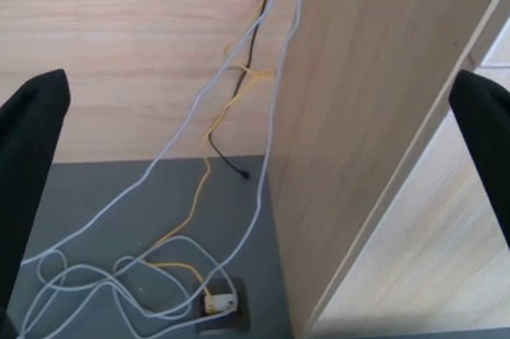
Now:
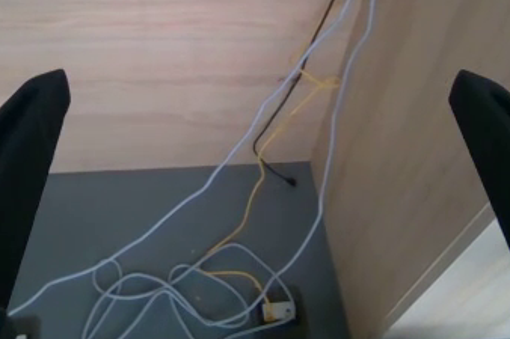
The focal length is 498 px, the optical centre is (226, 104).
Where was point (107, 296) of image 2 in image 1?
[50, 286]
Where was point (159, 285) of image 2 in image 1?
[102, 276]
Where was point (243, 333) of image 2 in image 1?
[184, 325]
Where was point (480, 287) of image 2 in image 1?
[396, 278]
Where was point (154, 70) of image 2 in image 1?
[95, 61]
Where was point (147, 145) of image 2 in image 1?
[97, 137]
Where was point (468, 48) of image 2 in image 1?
[369, 39]
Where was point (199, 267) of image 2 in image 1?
[144, 259]
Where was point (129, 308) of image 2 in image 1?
[70, 299]
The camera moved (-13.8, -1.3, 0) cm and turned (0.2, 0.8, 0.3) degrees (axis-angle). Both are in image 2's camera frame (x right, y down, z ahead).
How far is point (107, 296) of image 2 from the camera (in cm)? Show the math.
Same point in image 1: (50, 286)
Lens distortion: small
Corrected for the turn = (50, 286) rotated by (-0.2, -0.8, -0.3) degrees = (43, 290)
Parallax in x = 43 - 107 = -64 px
Pixels from centre = 43 - 226 = -183 px
Depth = (focal length · move right - pixels from centre · move ahead) / parallax = (498 · (-13.8) - (-183) · 0) / (-64) = (-6872.4 - 0) / (-64) = -6872.4 / (-64) = 107.4 cm
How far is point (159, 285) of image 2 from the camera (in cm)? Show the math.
Same point in image 1: (102, 276)
Lens distortion: small
Corrected for the turn = (102, 276) rotated by (-0.2, -0.8, -0.3) degrees = (95, 279)
Parallax in x = 95 - 159 = -64 px
Pixels from centre = 95 - 226 = -131 px
Depth = (focal length · move right - pixels from centre · move ahead) / parallax = (498 · (-13.8) - (-131) · 0) / (-64) = (-6872.4 - 0) / (-64) = -6872.4 / (-64) = 107.4 cm
